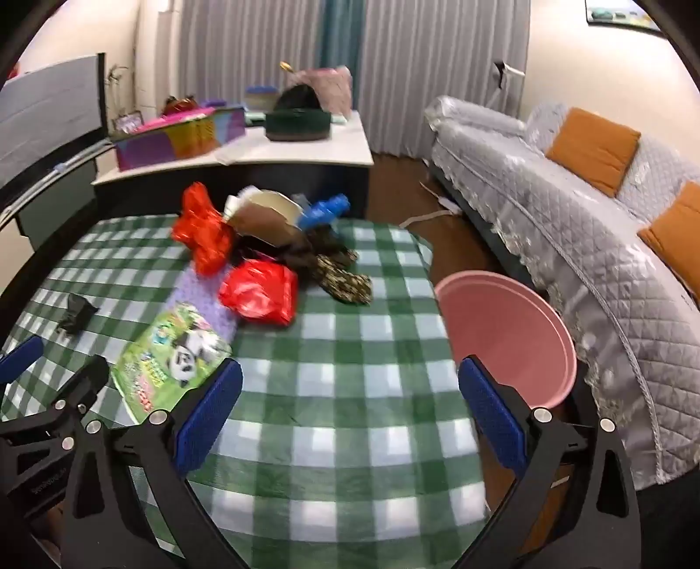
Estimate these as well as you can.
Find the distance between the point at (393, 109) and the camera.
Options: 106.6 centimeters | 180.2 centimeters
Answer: 180.2 centimeters
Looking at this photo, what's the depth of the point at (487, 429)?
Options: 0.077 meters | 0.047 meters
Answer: 0.077 meters
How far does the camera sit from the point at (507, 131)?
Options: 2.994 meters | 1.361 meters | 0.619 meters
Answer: 1.361 meters
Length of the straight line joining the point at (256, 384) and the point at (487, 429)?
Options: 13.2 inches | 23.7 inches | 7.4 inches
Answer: 7.4 inches
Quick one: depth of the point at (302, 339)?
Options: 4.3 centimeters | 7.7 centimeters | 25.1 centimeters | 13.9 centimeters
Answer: 25.1 centimeters
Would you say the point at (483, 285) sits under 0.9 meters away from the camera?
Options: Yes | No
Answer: Yes
